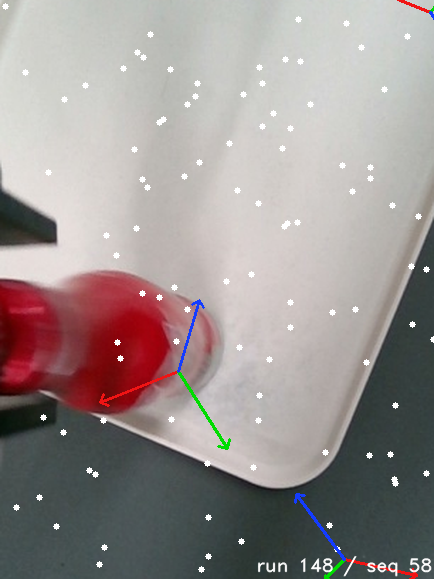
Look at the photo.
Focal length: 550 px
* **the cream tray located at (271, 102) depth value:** 31.4 cm
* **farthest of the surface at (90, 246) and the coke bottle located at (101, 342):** The surface at (90, 246)
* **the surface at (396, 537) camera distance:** 28.6 cm
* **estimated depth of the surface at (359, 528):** 28.8 cm
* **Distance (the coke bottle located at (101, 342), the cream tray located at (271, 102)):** 20.0 cm
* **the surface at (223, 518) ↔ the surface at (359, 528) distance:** 7.5 cm
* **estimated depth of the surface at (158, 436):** 30.0 cm
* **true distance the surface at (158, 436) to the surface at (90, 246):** 11.4 cm
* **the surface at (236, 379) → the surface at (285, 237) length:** 8.3 cm
